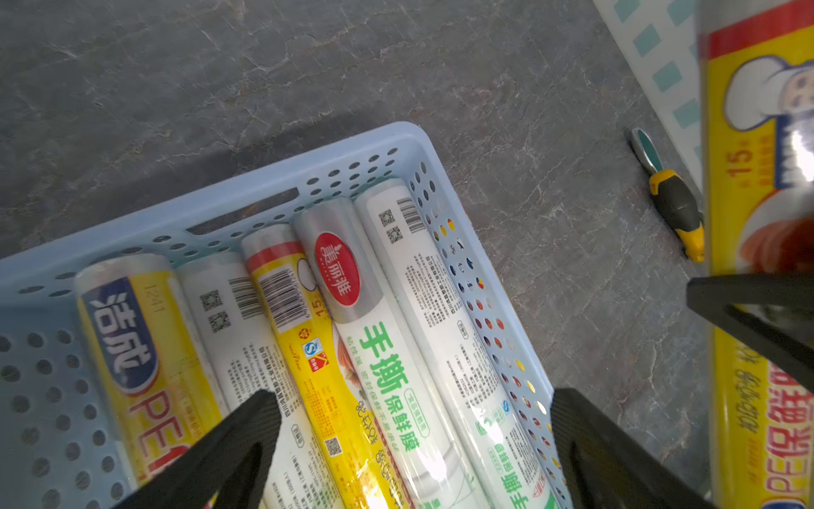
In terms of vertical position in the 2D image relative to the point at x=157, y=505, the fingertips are further up.
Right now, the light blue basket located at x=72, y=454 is 179 millimetres from the gripper tips.
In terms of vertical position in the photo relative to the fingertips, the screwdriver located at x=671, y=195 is further up.
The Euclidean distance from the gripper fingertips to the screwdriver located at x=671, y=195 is 392 millimetres.
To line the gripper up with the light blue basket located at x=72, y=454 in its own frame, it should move 167 millimetres left and 61 millimetres down.
